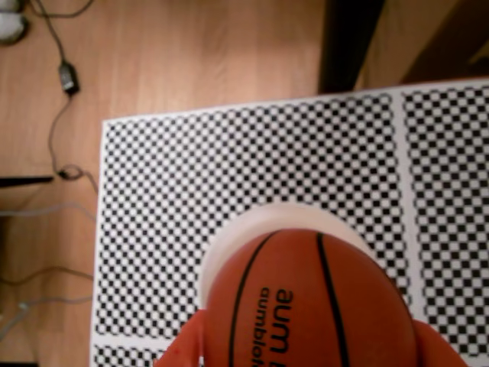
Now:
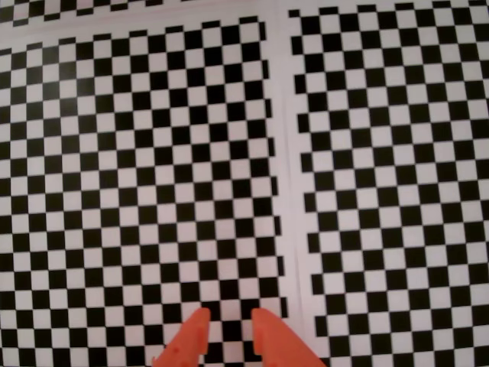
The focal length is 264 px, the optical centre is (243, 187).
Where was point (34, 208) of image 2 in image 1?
out of view
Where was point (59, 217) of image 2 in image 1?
out of view
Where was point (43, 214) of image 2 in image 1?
out of view
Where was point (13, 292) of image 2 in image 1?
out of view
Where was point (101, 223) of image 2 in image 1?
out of view
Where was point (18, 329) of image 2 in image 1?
out of view
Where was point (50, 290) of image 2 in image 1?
out of view
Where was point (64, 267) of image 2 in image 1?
out of view
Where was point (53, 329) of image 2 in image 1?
out of view
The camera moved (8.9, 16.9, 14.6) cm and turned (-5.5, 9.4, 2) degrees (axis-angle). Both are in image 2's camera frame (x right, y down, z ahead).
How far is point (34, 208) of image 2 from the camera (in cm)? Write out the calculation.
Match in image 1: out of view, so can't triangulate
Depth by eye ≈ 9.0 cm
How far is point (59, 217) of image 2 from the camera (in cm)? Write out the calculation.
Match in image 1: out of view, so can't triangulate
Depth by eye ≈ 9.0 cm
